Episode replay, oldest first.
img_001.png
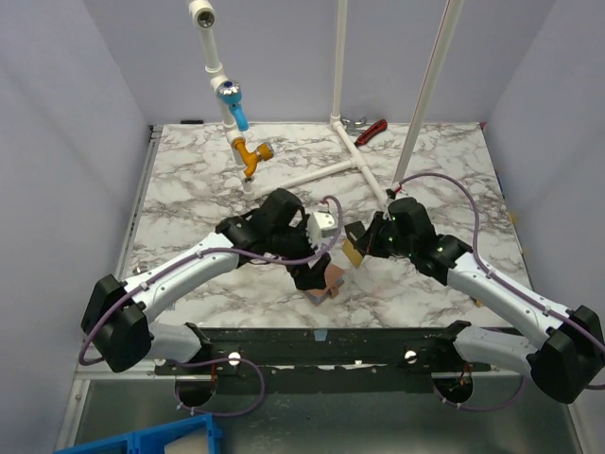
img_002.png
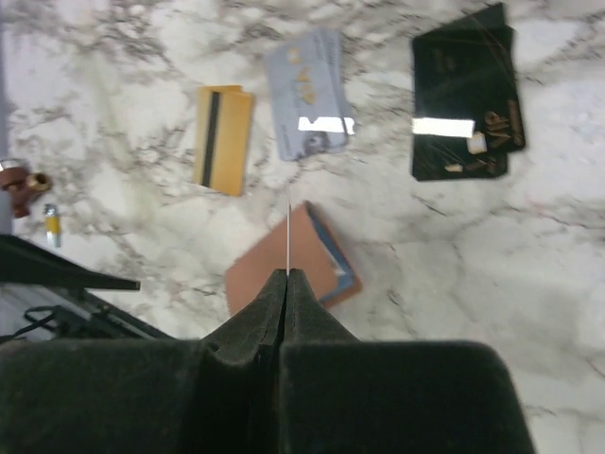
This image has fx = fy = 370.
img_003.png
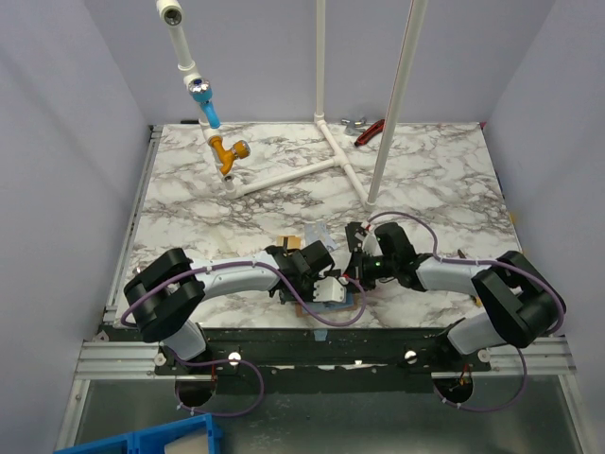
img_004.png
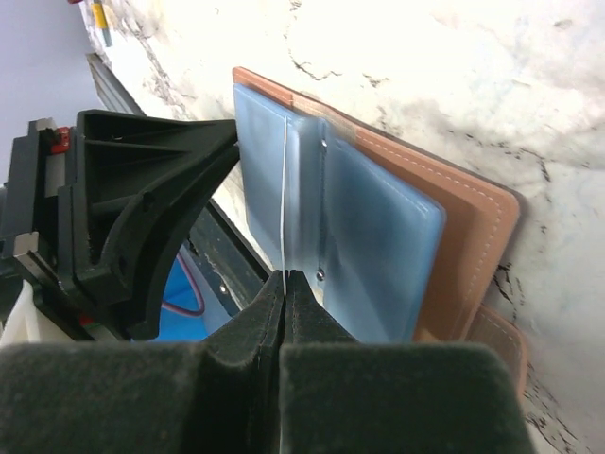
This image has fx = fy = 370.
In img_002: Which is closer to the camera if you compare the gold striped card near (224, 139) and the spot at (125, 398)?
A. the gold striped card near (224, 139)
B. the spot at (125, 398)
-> B
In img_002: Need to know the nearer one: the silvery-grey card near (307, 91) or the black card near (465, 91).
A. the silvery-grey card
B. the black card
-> B
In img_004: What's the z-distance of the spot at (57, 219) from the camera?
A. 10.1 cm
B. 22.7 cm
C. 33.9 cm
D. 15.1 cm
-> D
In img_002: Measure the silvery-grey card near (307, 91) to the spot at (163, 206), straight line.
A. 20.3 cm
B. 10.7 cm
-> A
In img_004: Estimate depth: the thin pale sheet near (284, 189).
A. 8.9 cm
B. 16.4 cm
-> B
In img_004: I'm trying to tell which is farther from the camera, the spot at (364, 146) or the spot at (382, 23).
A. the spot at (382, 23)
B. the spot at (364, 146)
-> B
